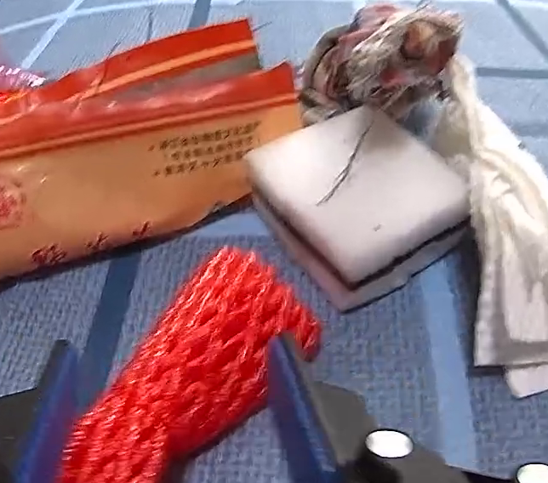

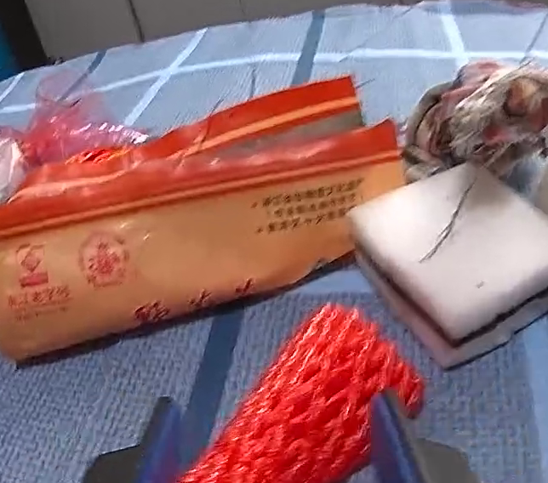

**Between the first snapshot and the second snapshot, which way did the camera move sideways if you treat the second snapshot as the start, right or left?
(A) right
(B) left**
(A)

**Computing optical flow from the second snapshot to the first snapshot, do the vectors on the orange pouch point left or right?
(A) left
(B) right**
(A)

